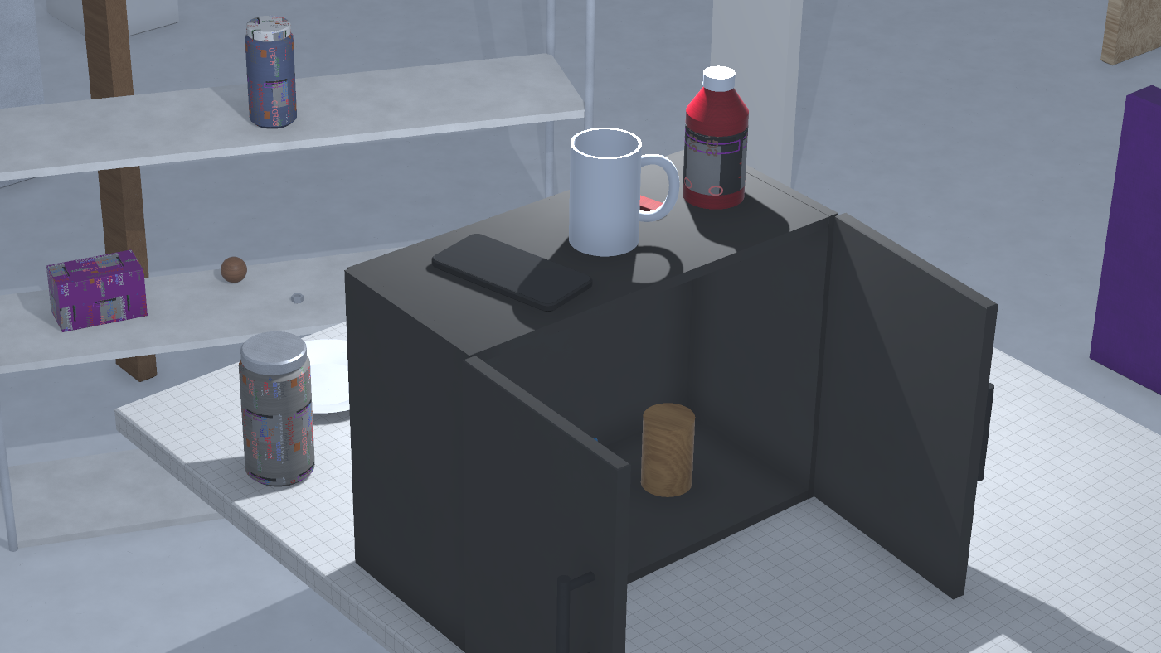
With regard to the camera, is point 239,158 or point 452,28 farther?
point 452,28

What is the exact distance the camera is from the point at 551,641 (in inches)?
83.04

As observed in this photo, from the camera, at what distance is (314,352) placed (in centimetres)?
270.7

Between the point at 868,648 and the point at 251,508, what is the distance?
64.1cm

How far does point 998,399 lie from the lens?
8.742 feet

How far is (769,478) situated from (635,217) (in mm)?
389

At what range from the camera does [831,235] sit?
234.0cm

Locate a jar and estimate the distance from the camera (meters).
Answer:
(276, 408), 2.441 meters

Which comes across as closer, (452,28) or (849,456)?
(849,456)

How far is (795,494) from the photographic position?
2.48 meters

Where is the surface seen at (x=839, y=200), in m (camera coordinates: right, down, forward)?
(0.494, -0.240, 4.634)

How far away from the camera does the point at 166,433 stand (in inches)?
101.50

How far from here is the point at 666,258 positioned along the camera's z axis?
7.375 ft

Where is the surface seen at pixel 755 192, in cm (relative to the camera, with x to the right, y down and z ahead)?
(17.0, -13.1, 236.8)

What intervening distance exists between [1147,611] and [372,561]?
747 mm

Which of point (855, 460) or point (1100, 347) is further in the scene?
point (1100, 347)

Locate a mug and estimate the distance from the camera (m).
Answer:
(611, 191), 2.217 m

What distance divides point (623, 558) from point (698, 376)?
1.987 ft

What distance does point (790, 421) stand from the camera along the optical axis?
8.114 feet
